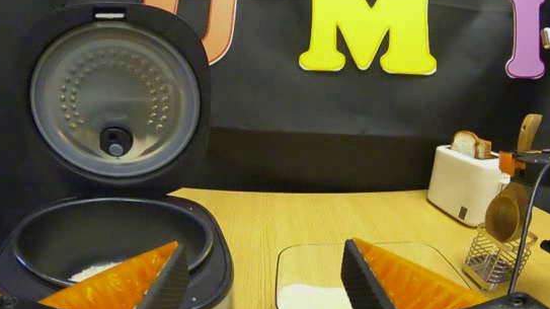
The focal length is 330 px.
[request] How far away from the viewer does pixel <458, 172> sit?
[A] 98.4 cm [B] 59.3 cm
[reply] B
[request] whats closer to the camera pixel <257, 128> or pixel <462, 299>
[A] pixel <462, 299> [B] pixel <257, 128>
[reply] A
[request] How far from the camera would you say pixel <222, 120> is?
[A] 54.3 cm [B] 77.8 cm [C] 38.0 cm
[reply] B
[request] From the camera, how far is pixel <337, 203>?
[A] 73.1 cm [B] 158.3 cm
[reply] A
[request] distance camera pixel <480, 39>
[A] 106.9 cm [B] 36.0 cm [C] 184.3 cm [D] 62.0 cm
[reply] D
[request] What is the distance between pixel <480, 39> and pixel <222, 120>, measured point to point?
[A] 135.1 cm [B] 68.8 cm
[reply] B
[request] In this picture, how far from the camera is pixel <235, 79>?
[A] 75.6 cm [B] 248.9 cm [C] 167.3 cm [D] 112.4 cm
[reply] A
